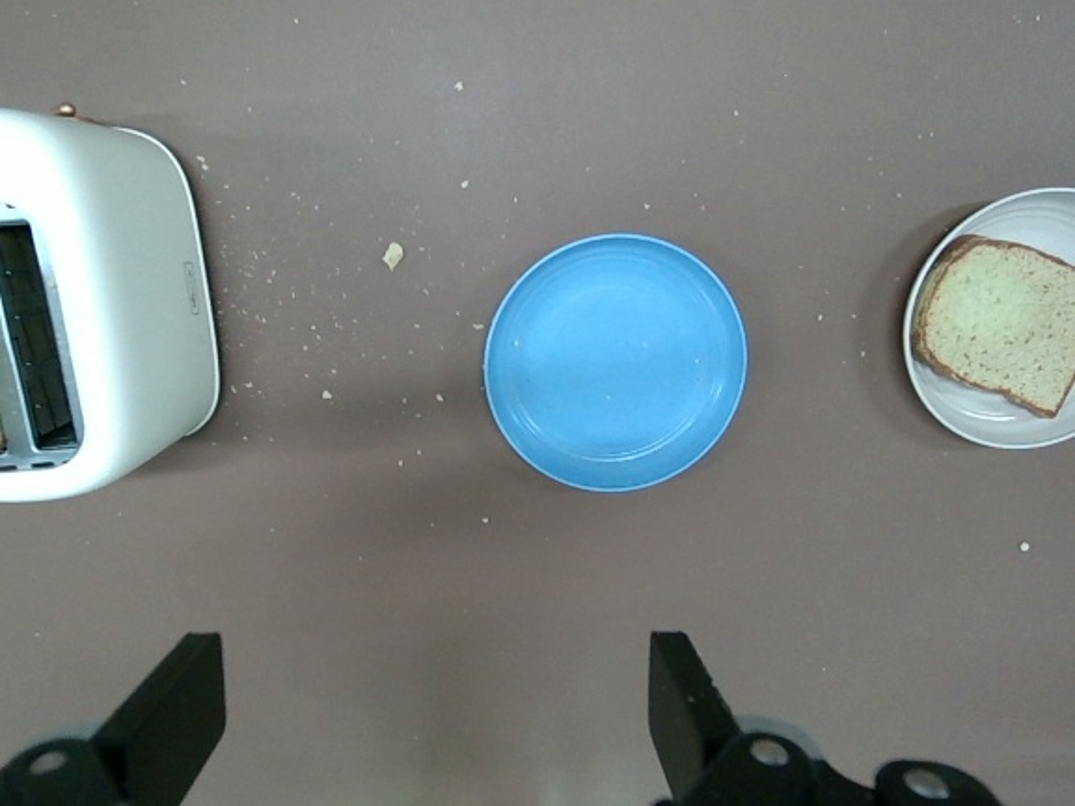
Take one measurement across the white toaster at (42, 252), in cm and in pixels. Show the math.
Physical size ~ 21.1 cm
Opposite edges: (17, 113), (85, 490)
Apparent size = sqrt((85 - 17)**2 + (490 - 113)**2) = 383 px
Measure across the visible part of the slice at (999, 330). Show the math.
Physical size ~ 10.8 cm
Opposite edges: (976, 387), (1034, 249)
Apparent size = sqrt((1034 - 976)**2 + (387 - 249)**2) = 150 px
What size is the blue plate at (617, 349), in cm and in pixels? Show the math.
Physical size ~ 19.9 cm
Opposite edges: (485, 362), (746, 362)
Apparent size = 746 - 485 = 261 px
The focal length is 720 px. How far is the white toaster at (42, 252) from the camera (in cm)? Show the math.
Depth = focal length * physical size / apparent size = 720 * 21.1 / 383 = 39.7 cm
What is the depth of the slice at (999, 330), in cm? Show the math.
Depth = focal length * physical size / apparent size = 720 * 10.8 / 150 = 51.8 cm
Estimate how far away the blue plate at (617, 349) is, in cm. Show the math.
Depth = focal length * physical size / apparent size = 720 * 19.9 / 261 = 54.9 cm
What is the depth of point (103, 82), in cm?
52.2
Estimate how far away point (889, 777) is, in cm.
9.7
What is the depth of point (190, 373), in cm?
49.9
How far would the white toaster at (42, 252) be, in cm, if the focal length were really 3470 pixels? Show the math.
Depth = focal length * physical size / apparent size = 3470 * 21.1 / 383 = 191.2 cm
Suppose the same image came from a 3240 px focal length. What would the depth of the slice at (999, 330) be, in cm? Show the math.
Depth = focal length * physical size / apparent size = 3240 * 10.8 / 150 = 233.3 cm
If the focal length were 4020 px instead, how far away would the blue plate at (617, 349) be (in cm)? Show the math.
Depth = focal length * physical size / apparent size = 4020 * 19.9 / 261 = 306.5 cm
